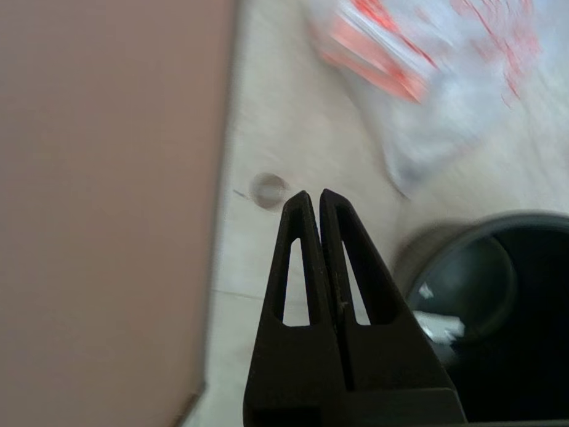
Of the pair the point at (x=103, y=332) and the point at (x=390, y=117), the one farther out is the point at (x=390, y=117).
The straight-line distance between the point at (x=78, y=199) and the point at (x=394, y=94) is 434 millimetres.
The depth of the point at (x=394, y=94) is 567 millimetres.
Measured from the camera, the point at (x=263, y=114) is 705 millimetres away.
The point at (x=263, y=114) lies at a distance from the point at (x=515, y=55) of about 388 millimetres.
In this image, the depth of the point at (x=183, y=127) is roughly 506 millimetres.
